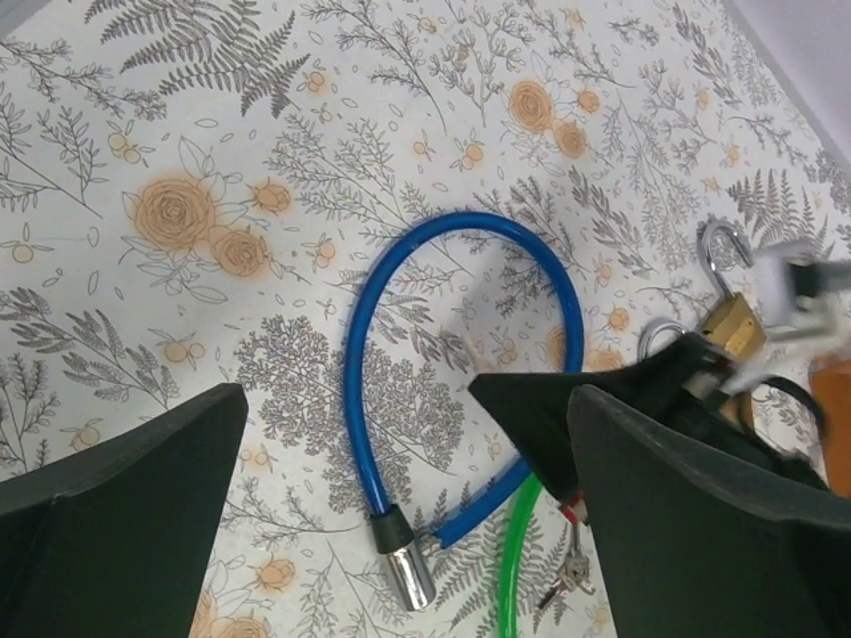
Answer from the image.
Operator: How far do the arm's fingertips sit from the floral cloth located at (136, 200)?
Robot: 0.239 metres
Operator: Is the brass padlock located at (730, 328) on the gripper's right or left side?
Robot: right
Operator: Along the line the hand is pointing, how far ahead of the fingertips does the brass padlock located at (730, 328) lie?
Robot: 0.219 metres
